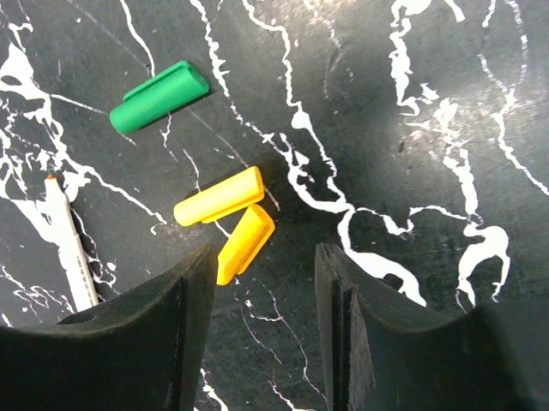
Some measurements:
Input: Depth estimate for the spot at (250,384), please. Roughly is fine.
Output: Looks like 8 in.
Input: Would the spot at (379,342) be farther from the viewpoint than the spot at (462,223)?
Output: No.
Input: Please report the distance between the lens and the spot at (134,151). Roughly is fine.
Output: About 6 in from the camera.
Input: Between the spot at (316,187) and the spot at (379,342), what's the distance? Roughly is fine.
Output: Roughly 4 in in a straight line.
Input: Less than 4 in from the camera: is that where the spot at (467,223) is?
Output: No.
Input: how far is it the spot at (467,223) to the spot at (134,151)
Roughly is fine.
Output: Close to 6 in.
Input: Is the camera more than 20 in away from the spot at (27,114)?
Output: No.
